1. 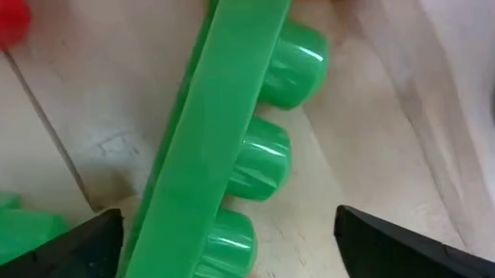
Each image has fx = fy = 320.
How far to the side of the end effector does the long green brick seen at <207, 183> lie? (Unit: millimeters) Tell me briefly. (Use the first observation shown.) About 10 mm left, I think.
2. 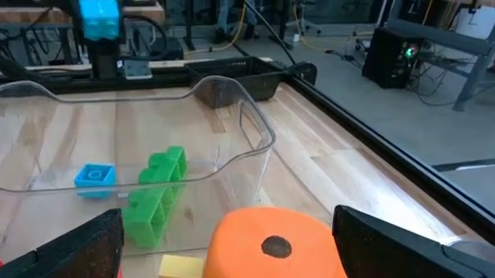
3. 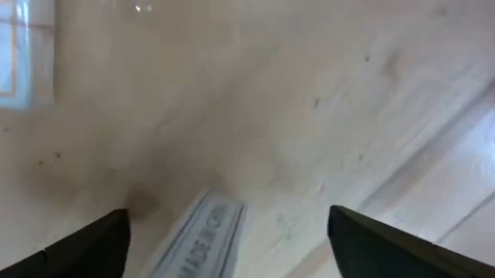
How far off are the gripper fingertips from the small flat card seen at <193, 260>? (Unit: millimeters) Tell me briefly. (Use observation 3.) roughly 32 mm
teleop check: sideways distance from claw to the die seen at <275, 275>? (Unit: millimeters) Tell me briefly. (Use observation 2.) About 27 mm right.
